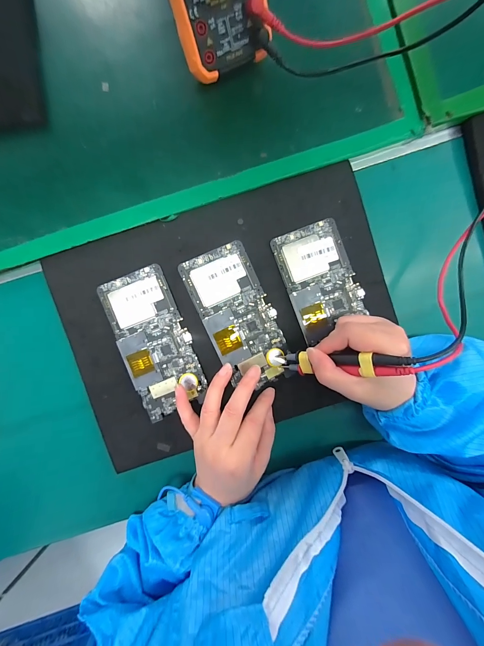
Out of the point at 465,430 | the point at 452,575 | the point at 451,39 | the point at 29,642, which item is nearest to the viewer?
the point at 452,575

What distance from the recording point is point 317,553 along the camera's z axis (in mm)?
199

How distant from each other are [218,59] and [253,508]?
423mm

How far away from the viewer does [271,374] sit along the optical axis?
0.30 meters

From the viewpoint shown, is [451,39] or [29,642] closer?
[451,39]

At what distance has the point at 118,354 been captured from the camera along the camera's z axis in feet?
0.97

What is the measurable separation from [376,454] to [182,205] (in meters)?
0.33

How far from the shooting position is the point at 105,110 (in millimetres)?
286

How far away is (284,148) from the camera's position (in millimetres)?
291

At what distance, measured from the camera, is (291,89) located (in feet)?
0.95

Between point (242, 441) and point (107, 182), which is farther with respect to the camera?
point (107, 182)

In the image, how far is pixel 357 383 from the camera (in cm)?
23.8

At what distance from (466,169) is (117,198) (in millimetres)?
380

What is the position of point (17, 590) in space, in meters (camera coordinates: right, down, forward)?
(-0.644, 0.768, 0.797)

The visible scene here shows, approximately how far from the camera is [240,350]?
11.61 inches

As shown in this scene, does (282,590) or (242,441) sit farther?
(242,441)

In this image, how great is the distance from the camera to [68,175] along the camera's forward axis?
0.937 feet

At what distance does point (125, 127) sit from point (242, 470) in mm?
357

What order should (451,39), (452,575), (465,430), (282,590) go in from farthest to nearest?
(451,39)
(465,430)
(282,590)
(452,575)

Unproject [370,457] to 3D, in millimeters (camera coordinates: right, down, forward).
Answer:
(129, 134, 277)

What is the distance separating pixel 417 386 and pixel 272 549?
190mm

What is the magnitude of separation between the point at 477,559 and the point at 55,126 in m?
0.48

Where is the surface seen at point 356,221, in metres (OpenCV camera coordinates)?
(0.125, -0.110, 0.302)
